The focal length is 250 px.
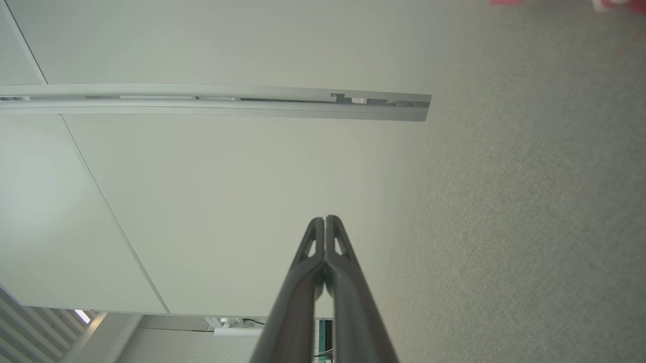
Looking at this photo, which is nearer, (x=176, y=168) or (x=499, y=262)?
(x=499, y=262)

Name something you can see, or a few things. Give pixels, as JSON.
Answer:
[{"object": "garment", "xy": [617, 4]}]

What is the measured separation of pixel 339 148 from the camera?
714 mm

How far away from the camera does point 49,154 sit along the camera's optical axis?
70.0 centimetres

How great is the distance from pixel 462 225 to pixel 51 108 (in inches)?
38.34

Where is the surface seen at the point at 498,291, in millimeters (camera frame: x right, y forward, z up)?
(138, 191, -72)

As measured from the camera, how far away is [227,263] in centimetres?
99.3

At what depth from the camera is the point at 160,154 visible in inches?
29.50

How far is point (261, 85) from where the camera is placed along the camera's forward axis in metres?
0.634

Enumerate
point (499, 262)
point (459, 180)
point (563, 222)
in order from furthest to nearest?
point (459, 180) → point (499, 262) → point (563, 222)

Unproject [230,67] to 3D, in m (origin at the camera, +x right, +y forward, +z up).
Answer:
(-0.225, 0.614, 0.326)

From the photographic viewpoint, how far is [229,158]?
74.7 centimetres

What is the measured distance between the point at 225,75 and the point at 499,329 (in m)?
0.711

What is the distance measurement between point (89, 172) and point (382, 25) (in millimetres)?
918

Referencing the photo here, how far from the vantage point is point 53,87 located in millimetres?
619

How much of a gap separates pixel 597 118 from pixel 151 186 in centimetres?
98.6

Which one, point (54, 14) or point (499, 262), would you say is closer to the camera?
point (499, 262)

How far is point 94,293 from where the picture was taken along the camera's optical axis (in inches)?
42.13
